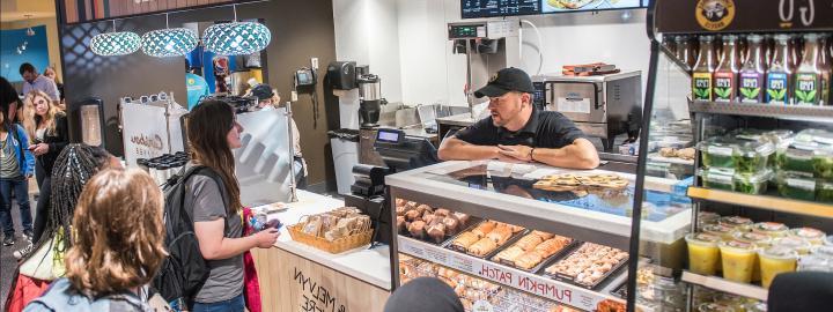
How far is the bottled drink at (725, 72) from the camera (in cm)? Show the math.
Opposite edges: (728, 35), (723, 101)
Real size ≈ 19.9 cm
Size in the image = √((728 - 723)² + (101 - 35)²) = 66 px
Focal length ≈ 770 px
Depth = focal length × real size / size in the image = 770 × 19.9 / 66 = 232.2 cm
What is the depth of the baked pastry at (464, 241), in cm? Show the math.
Opposite edges: (457, 250), (478, 234)
Real size ≈ 10.4 cm
Size in the image = √((478 - 457)² + (250 - 234)²) = 26 px
Depth = focal length × real size / size in the image = 770 × 10.4 / 26 = 308.0 cm
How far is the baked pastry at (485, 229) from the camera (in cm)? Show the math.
Opposite edges: (474, 233), (494, 221)
Real size ≈ 9.2 cm
Size in the image = √((494 - 474)² + (233 - 221)²) = 23 px
Depth = focal length × real size / size in the image = 770 × 9.2 / 23 = 308.0 cm
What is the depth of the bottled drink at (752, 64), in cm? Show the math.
Opposite edges: (752, 34), (750, 102)
Real size ≈ 19.8 cm
Size in the image = √((752 - 750)² + (102 - 34)²) = 68 px
Depth = focal length × real size / size in the image = 770 × 19.8 / 68 = 224.2 cm
